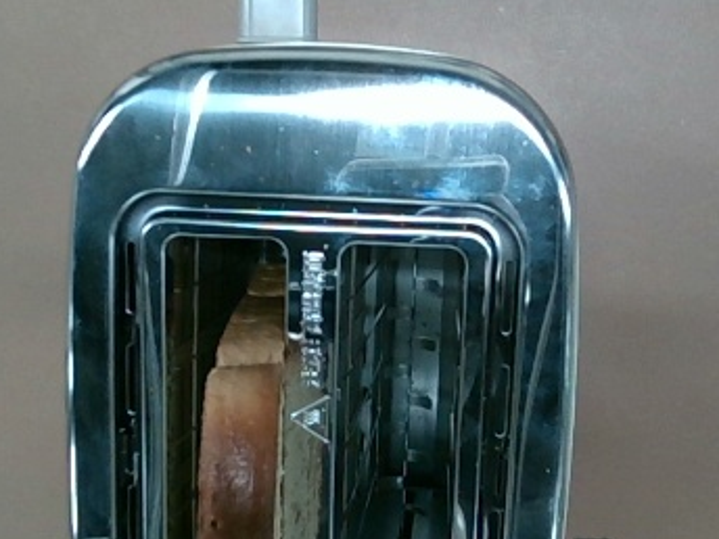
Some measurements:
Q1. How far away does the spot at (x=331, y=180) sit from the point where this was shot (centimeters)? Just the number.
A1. 22.8

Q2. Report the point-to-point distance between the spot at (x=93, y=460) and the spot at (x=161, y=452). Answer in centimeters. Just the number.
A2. 2.1

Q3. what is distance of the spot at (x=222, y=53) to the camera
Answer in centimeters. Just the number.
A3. 23.1

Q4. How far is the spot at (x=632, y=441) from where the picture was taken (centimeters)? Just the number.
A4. 41.7

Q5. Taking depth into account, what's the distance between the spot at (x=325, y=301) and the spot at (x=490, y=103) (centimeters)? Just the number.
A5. 7.4

